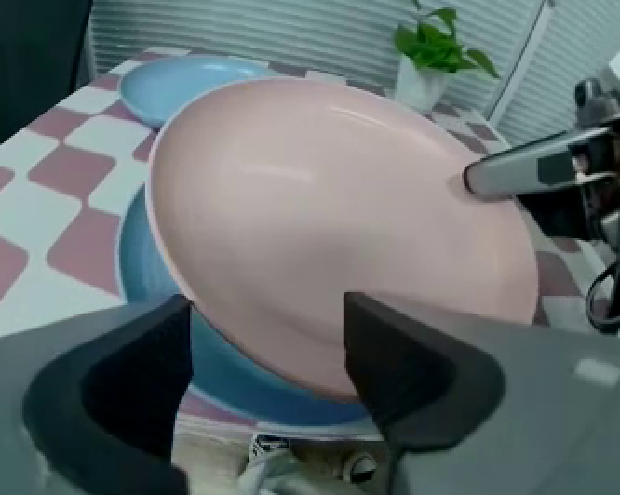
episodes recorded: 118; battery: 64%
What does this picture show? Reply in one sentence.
A pink plate is tilted above a blue plate on a checkered surface, with another blue plate and a potted plant behind and robot grippers in view.
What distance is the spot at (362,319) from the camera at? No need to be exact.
around 9cm
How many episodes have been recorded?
118 episodes have been recorded.
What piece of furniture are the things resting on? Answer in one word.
Table
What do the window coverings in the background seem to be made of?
They seem to be made of thin metal or plastic slats.
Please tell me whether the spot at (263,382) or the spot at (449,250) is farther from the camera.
the spot at (449,250)
